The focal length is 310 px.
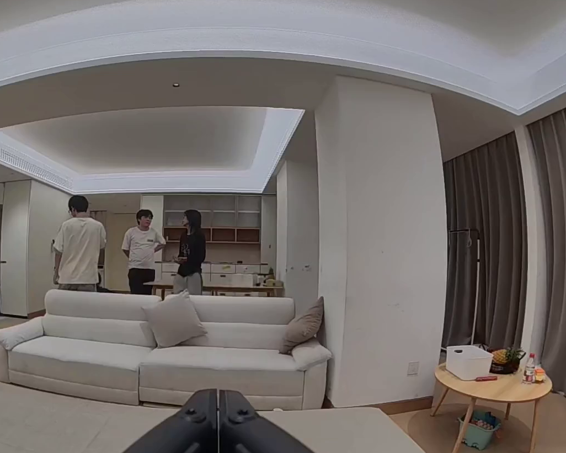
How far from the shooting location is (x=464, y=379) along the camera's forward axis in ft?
4.98

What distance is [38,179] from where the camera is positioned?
159.72 inches

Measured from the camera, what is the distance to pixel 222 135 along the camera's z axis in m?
4.00

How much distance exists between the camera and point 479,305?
3163mm

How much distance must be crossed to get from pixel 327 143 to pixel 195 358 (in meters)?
1.87

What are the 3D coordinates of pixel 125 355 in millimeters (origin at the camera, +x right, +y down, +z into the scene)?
(-1147, 954, 1984)

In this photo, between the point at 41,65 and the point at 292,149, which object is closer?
the point at 41,65

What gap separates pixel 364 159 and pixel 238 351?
1679 millimetres

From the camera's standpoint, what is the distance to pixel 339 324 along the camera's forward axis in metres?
1.98

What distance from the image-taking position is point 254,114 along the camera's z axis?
3.43m

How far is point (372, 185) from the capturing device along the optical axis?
2048 mm

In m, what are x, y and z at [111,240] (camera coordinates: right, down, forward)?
(-3.997, 0.277, 6.585)

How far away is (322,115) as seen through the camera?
2.47 meters

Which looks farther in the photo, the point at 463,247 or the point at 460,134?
the point at 463,247

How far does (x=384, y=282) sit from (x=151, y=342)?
6.094 ft

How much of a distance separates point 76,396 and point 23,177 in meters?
4.06

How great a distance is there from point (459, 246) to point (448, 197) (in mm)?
676

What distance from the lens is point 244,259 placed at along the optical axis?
237.95 inches

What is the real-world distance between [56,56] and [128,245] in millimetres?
2894

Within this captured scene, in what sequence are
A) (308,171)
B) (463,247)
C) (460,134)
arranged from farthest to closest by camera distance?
(308,171)
(463,247)
(460,134)

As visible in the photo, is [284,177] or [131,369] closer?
[131,369]

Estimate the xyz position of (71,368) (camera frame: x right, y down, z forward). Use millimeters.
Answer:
(-1466, 999, 1709)

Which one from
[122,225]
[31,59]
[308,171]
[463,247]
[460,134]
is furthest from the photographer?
[122,225]
